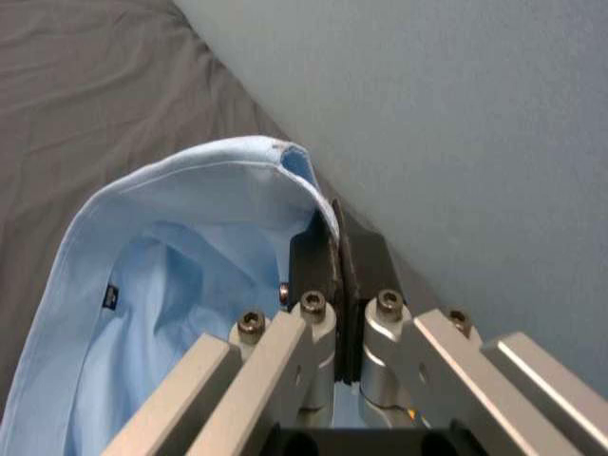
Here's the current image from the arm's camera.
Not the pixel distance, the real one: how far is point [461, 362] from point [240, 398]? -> 4.8 cm
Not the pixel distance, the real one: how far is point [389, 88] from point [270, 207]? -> 34.8 cm
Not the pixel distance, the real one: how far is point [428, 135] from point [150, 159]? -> 38.0 cm
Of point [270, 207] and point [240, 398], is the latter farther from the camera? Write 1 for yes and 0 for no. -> 0
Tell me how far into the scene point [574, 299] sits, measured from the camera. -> 35.0 cm
